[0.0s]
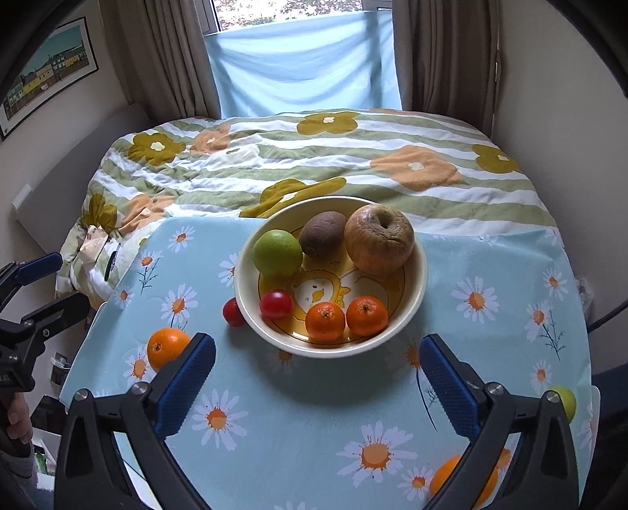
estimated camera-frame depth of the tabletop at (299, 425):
18 cm
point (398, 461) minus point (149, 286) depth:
-16 cm
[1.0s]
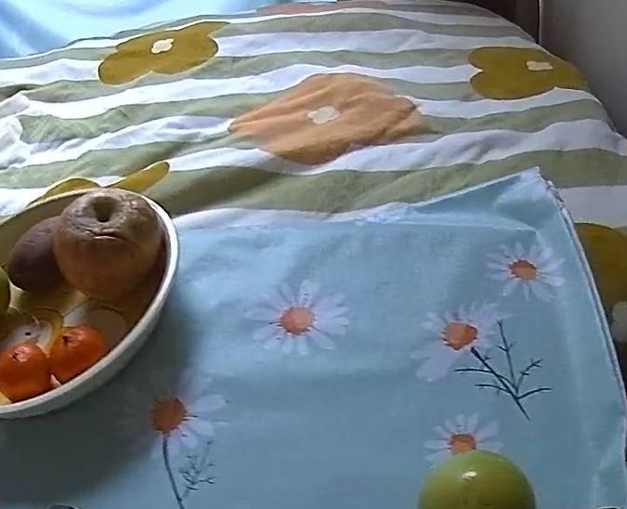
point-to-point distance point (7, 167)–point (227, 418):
83 cm
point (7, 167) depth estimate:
91 cm
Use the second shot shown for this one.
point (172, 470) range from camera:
28 cm
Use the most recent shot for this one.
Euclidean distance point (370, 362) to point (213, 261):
14 cm
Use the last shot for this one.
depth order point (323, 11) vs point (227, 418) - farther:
point (323, 11)
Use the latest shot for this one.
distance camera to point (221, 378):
32 cm
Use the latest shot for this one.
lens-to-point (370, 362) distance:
32 cm
